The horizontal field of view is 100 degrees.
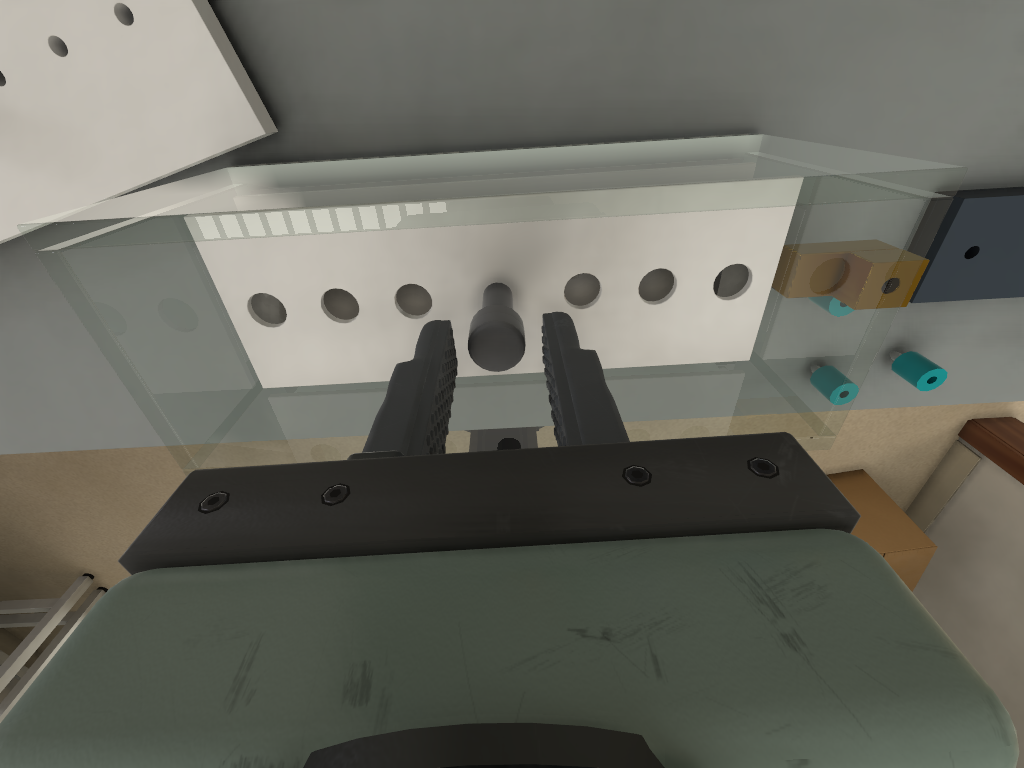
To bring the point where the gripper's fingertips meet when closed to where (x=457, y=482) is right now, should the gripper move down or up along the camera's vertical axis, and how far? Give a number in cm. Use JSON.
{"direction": "down", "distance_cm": 3.3}

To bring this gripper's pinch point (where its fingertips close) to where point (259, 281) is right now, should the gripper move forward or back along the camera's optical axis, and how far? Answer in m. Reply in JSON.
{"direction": "forward", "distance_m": 0.033}

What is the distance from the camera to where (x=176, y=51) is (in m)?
0.187

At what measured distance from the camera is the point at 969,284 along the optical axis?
256 millimetres

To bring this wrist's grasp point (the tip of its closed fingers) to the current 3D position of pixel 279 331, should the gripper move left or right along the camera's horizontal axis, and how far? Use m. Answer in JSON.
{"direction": "left", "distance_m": 0.109}

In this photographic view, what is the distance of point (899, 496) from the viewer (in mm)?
1598

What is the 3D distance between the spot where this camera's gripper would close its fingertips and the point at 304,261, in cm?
9.9

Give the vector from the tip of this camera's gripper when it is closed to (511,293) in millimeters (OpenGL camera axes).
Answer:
(5, 25, -35)

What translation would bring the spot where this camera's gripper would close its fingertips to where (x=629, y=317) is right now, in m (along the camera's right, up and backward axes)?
(0.062, 0.016, -0.047)

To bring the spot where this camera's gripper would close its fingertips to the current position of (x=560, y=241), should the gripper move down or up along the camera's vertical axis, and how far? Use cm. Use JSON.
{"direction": "up", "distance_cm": 4.6}

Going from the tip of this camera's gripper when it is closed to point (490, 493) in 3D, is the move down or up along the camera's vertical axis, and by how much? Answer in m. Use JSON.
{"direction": "down", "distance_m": 0.035}

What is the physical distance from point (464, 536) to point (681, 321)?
18.1cm

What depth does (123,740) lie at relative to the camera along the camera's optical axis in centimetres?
4.5

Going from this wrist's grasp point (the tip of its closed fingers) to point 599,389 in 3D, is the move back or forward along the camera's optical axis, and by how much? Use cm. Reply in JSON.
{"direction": "back", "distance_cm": 4.9}

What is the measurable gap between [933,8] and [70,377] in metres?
0.548

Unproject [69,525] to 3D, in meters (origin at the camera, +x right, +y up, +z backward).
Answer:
(-1.655, -0.529, -1.606)

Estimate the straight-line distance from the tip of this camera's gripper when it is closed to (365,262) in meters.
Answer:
0.077

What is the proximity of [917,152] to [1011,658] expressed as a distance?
6.412ft

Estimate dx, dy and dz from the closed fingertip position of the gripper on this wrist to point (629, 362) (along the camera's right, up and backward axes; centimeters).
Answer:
(6.6, -0.6, -6.1)

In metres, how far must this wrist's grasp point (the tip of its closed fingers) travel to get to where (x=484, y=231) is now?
0.054
